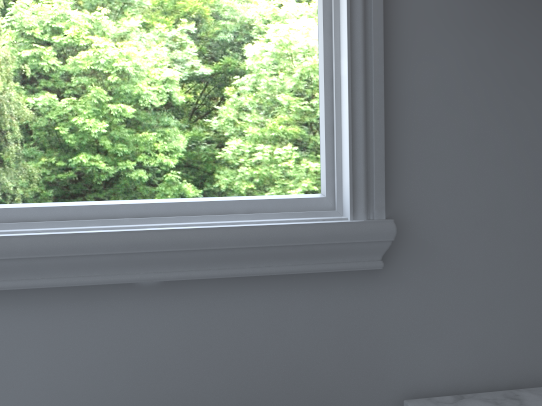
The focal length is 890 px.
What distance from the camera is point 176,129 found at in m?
14.0

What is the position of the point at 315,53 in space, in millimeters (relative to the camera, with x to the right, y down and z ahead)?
(711, -2362, 14210)

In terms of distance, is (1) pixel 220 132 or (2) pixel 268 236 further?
(1) pixel 220 132

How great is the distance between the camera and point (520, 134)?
5.87 ft

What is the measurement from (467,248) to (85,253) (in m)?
0.75

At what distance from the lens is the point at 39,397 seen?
1.61m

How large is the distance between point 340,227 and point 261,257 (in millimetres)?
159

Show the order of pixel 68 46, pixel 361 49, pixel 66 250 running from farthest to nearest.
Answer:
pixel 68 46
pixel 361 49
pixel 66 250

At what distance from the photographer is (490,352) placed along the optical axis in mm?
1800

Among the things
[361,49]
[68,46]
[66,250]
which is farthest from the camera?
[68,46]

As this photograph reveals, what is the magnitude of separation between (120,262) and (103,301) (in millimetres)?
89

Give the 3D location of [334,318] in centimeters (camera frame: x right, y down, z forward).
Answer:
(12, 23, 173)

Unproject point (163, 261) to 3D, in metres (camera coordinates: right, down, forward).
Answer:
(-0.19, 0.11, 1.61)

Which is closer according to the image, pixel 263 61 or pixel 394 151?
pixel 394 151

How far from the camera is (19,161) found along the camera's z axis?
1355 centimetres

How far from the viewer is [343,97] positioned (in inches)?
67.3

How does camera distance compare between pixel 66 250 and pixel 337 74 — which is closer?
pixel 66 250

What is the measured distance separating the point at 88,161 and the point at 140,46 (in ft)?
6.47

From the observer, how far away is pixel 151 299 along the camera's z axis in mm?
1649

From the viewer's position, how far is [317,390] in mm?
1727

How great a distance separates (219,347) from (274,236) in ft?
0.79

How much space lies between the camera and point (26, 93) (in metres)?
13.7

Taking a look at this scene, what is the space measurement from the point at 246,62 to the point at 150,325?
41.8 feet
